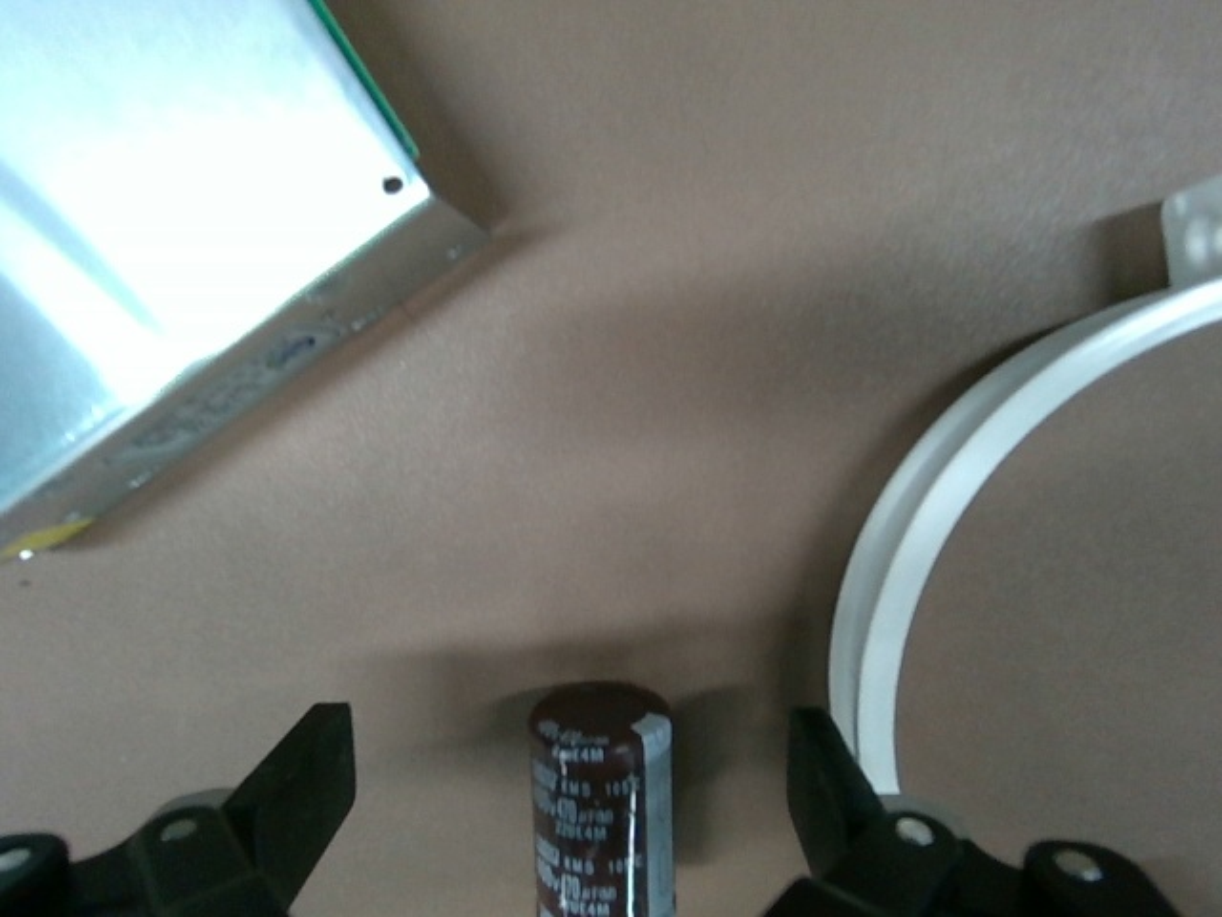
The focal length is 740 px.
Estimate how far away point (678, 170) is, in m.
0.153
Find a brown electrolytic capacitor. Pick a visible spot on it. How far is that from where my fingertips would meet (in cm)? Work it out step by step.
Where the fingertips would meet: pixel (570, 746), depth ≈ 16.4 cm
Brown electrolytic capacitor: pixel (602, 805), depth ≈ 14.3 cm
Forward = object depth − fingertip depth = 14.3 − 16.4 = -2.1 cm
Right of the fingertips ≈ 0.7 cm
Down from the fingertips ≈ 0.3 cm
Distance = √(forward² + right² + down²) = √((-2.1)² + 0.7² + 0.3²) = 2.2 cm
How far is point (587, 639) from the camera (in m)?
0.168
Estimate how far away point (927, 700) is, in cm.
16.4
